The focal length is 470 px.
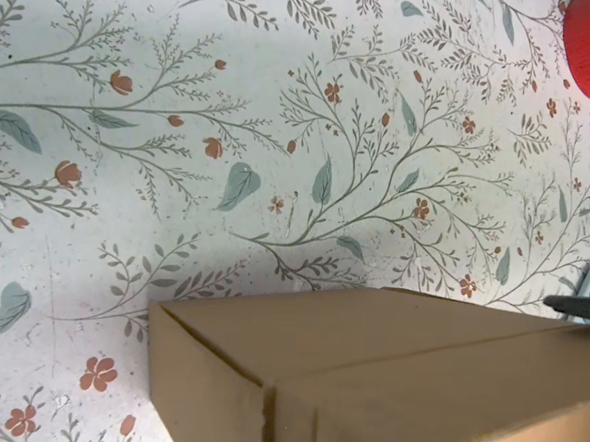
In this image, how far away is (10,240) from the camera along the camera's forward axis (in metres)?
0.223

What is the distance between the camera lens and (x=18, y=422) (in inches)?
8.47

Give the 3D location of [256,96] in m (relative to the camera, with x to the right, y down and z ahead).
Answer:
(-0.023, -0.071, 0.296)

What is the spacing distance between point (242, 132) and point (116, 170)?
0.076 meters

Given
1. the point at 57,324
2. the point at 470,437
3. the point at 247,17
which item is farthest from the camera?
the point at 247,17

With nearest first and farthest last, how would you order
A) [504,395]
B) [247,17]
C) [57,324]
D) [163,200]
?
[504,395]
[57,324]
[163,200]
[247,17]

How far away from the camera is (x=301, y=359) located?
133 mm

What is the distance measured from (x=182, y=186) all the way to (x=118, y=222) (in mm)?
39

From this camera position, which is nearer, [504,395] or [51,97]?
[504,395]

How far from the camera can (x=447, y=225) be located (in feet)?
1.213

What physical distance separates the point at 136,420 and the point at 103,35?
187 mm

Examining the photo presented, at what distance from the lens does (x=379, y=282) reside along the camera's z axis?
13.01 inches

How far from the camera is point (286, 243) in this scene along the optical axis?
29.5cm

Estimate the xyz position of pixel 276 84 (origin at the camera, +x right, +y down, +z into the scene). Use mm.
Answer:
(-11, -80, 304)

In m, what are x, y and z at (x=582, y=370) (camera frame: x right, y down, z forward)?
(0.078, 0.038, 0.120)

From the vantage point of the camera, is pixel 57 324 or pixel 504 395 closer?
pixel 504 395

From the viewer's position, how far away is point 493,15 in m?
0.425

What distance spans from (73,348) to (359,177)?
0.203 metres

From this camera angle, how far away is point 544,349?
0.465 feet

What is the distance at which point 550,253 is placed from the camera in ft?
1.435

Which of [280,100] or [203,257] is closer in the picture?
[203,257]

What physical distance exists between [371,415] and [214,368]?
0.069m

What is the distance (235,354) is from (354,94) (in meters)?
0.236
